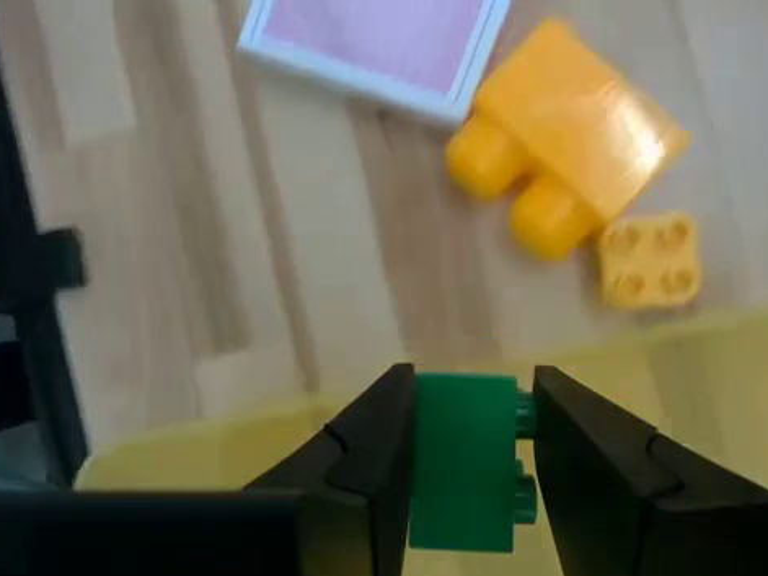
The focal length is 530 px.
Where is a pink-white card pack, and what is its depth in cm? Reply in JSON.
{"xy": [400, 51], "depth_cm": 19.1}
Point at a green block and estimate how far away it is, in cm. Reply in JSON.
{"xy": [468, 506], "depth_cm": 9.5}
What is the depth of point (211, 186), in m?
0.218
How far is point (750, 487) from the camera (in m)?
0.061
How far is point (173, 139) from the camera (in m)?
0.219
